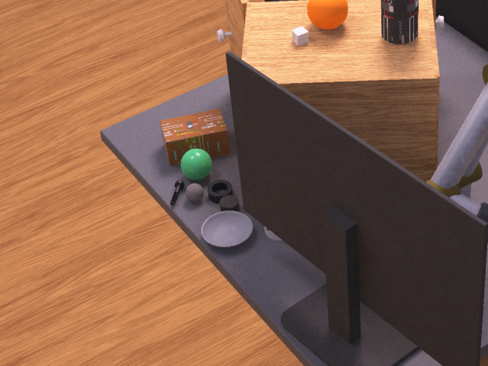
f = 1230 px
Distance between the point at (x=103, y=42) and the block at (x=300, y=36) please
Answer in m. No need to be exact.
distance from the point at (x=103, y=42) to the block at (x=300, y=36) is roughly 2.4 meters

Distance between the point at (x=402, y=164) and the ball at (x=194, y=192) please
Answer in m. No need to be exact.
distance from the point at (x=402, y=164) to the ball at (x=194, y=192) is roughly 0.4 meters

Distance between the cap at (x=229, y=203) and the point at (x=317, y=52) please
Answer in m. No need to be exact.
distance from the cap at (x=229, y=203) to the point at (x=317, y=52) is roughly 0.4 meters

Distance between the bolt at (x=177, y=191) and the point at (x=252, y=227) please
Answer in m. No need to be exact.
distance from the bolt at (x=177, y=191) to the point at (x=252, y=227) is roughly 0.2 meters

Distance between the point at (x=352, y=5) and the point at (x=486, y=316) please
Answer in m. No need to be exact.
distance from the point at (x=352, y=5) to the point at (x=486, y=316) is roughly 0.6 meters

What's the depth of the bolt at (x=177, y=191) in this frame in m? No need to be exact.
The z-distance from the camera to the bolt at (x=177, y=191) is 2.4 meters.

